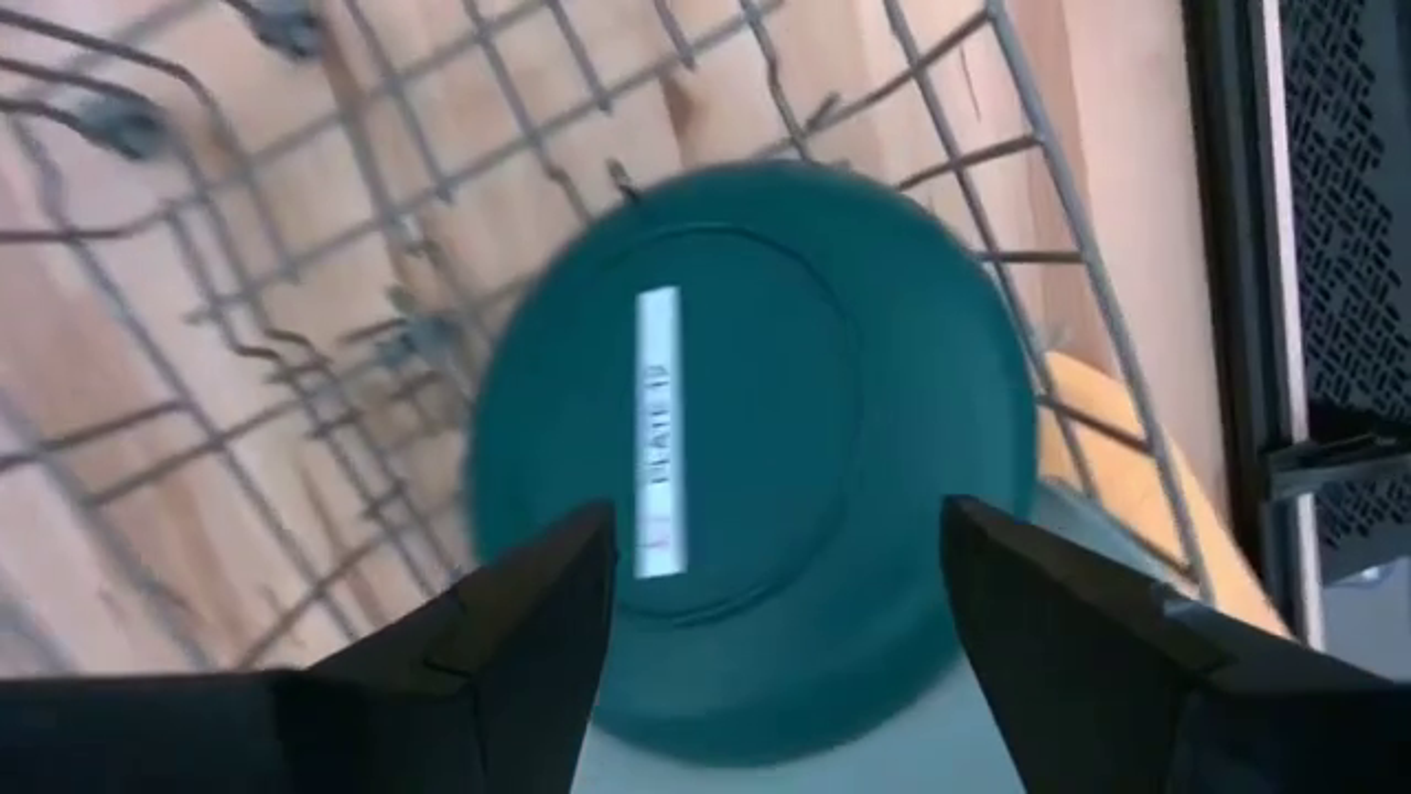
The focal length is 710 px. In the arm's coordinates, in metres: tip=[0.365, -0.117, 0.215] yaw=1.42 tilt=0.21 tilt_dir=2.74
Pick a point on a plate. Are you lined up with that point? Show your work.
Plate: pixel (750, 486)
Going straight down, the gripper lands at: (730, 416)
Offset right in the image ≈ 0.006 m
Offset up in the image ≈ -0.017 m
Image right, in the arm's axes = (cos(yaw), sin(yaw)) = (cos(1.42), sin(1.42)) = (0.150, 0.989)
Image up, in the arm's axes = (-sin(yaw), cos(yaw)) = (-0.989, 0.150)
Move = offset right × image right + offset up × image up = 0.006 × (0.150, 0.989) + (-0.017) × (-0.989, 0.150) = (0.018, 0.003) m
New position = tip + move = (0.365, -0.117) + (0.018, 0.003) = (0.383, -0.114) m
Distance to move = √(0.018² + 0.003²) = 0.018 m
Lined up (within 0.02 m)? 0.018 < 0.02, so yes
